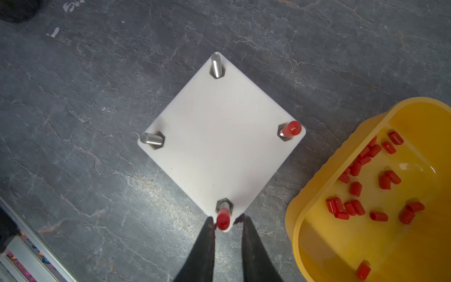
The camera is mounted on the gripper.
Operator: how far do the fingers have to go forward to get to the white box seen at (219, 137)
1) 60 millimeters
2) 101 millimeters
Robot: 1) 60 millimeters
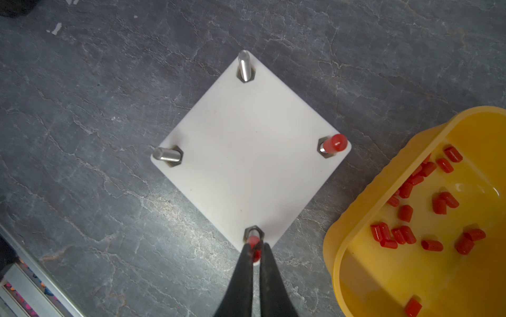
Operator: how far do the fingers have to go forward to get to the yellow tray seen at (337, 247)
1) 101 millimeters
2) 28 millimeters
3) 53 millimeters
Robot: 3) 53 millimeters
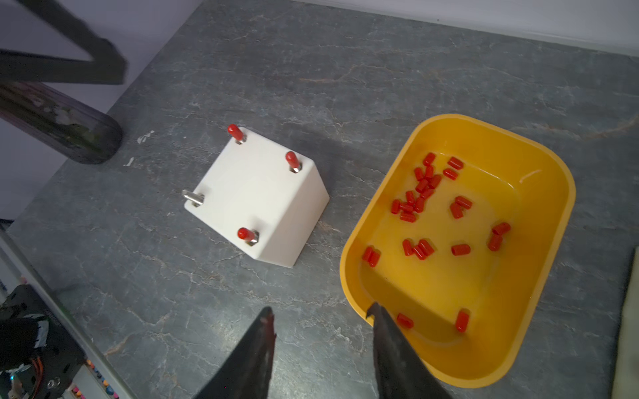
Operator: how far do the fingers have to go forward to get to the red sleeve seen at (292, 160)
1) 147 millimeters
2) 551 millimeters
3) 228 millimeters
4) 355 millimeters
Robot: 1) 147 millimeters
